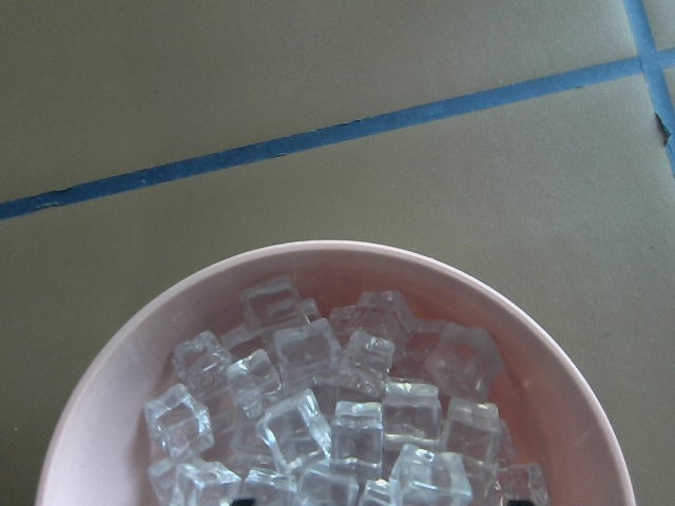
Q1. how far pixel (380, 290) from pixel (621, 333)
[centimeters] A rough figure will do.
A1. Approximately 14 centimeters

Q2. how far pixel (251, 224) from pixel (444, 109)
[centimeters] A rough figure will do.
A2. Approximately 13 centimeters

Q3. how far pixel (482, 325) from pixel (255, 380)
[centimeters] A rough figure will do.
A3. Approximately 10 centimeters

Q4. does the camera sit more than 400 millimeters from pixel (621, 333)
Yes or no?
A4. No

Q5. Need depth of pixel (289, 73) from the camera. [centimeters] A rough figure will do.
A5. Approximately 28 centimeters

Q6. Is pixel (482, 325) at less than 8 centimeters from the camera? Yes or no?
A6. No

